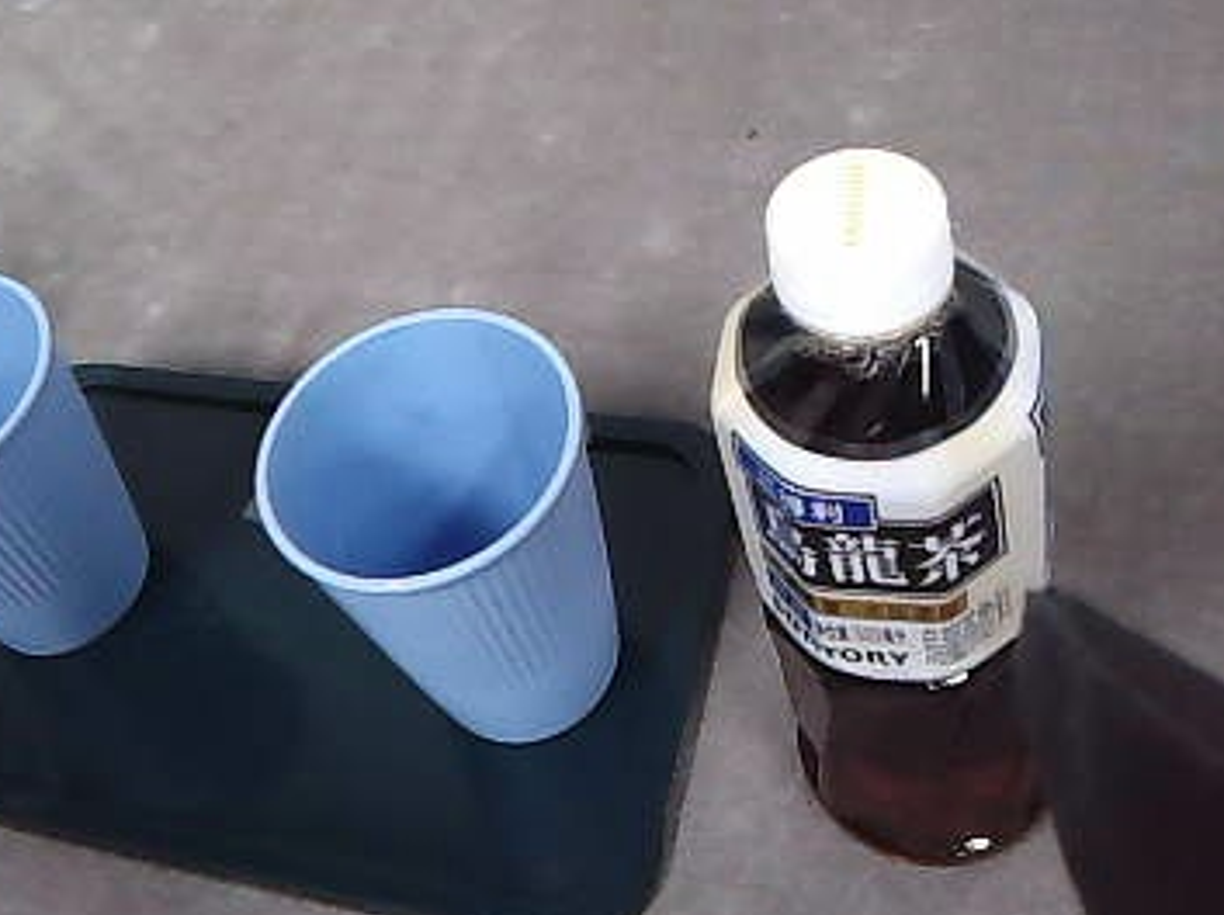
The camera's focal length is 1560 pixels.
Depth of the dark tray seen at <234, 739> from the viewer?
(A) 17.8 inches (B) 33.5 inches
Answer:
(A)
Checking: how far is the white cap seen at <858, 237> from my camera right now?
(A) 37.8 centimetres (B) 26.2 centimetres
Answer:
(B)
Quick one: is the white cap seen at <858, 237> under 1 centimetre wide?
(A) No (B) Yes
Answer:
(A)
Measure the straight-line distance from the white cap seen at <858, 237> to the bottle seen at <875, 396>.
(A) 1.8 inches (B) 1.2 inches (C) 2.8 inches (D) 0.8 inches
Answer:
(B)
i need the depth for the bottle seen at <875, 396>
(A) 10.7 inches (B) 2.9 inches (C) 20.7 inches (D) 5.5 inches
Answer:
(A)
